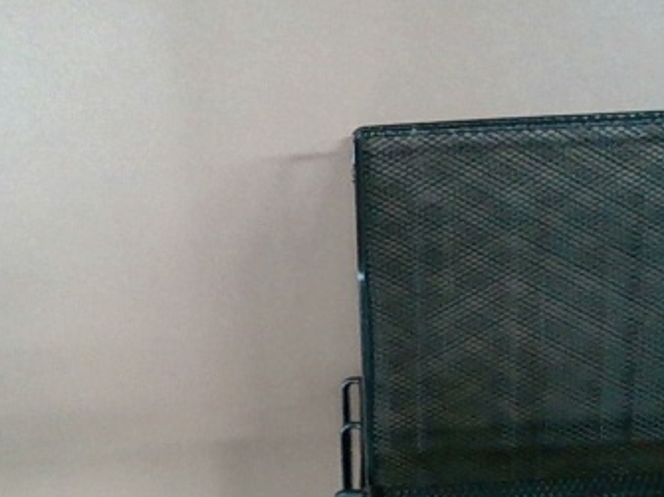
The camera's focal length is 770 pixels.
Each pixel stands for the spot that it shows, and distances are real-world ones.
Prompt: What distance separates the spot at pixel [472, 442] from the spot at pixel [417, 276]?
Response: 10.2 centimeters

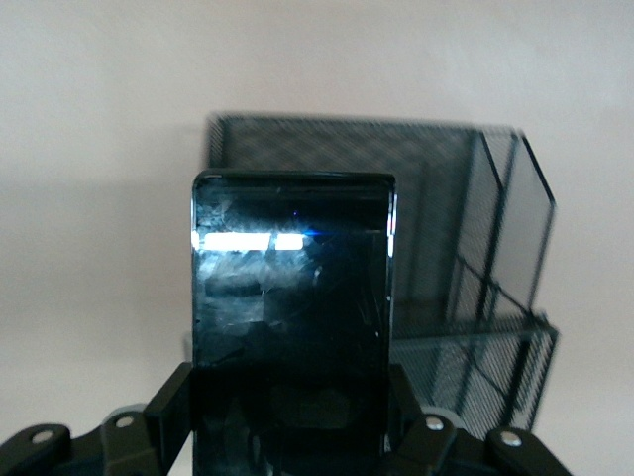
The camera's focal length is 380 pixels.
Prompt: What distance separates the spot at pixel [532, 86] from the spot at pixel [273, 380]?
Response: 37.7 centimeters

